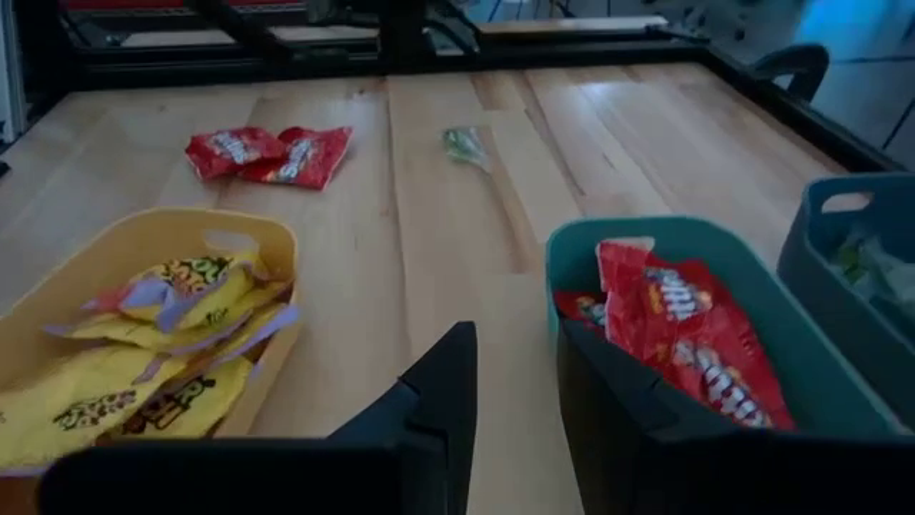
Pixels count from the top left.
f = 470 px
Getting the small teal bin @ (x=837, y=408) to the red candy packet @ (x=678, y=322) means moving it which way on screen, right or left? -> left
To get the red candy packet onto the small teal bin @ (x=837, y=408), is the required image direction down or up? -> down
